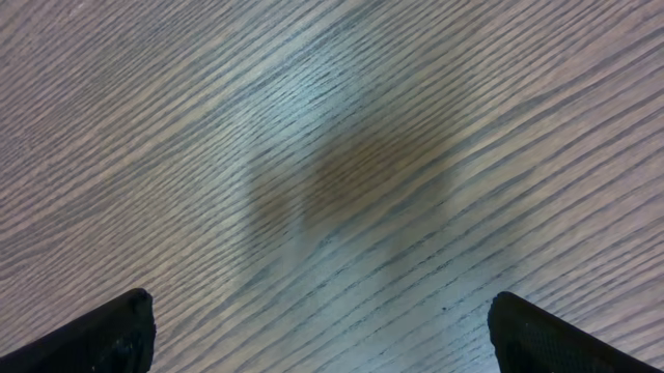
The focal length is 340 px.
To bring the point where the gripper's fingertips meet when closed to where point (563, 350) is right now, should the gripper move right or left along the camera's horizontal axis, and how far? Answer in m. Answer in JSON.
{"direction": "right", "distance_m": 0.047}

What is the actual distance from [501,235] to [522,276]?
0.03 meters

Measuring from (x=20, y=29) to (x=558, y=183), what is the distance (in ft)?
0.98

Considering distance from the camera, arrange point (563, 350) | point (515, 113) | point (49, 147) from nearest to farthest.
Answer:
point (563, 350)
point (515, 113)
point (49, 147)

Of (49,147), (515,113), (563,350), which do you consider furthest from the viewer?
(49,147)

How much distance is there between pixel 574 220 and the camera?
17.6 centimetres

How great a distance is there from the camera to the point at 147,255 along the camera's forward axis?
0.20 metres

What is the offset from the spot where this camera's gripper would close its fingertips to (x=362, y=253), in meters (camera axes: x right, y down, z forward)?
(0.019, 0.003, 0.093)

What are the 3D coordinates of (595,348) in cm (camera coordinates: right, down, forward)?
(5.0, 3.1, 6.3)

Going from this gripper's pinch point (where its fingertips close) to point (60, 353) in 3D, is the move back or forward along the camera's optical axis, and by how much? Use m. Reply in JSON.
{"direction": "back", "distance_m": 0.032}

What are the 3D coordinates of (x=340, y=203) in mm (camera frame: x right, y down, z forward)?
(6, 10, 184)

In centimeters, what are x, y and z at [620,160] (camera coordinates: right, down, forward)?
(14.9, -1.3, 17.0)

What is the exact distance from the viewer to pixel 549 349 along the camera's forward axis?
7.1cm

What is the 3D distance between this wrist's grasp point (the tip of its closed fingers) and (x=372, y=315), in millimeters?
109

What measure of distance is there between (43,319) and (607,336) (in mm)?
336

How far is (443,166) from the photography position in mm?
177

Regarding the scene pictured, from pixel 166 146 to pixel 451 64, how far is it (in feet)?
0.52

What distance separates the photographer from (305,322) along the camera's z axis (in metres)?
0.20

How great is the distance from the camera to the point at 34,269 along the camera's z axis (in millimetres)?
206

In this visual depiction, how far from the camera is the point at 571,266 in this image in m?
0.18

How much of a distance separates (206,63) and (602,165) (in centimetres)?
21.2

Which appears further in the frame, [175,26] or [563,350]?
[175,26]

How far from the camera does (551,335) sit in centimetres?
7.0

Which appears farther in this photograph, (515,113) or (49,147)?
(49,147)

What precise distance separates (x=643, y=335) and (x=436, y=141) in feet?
0.51

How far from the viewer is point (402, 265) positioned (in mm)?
187
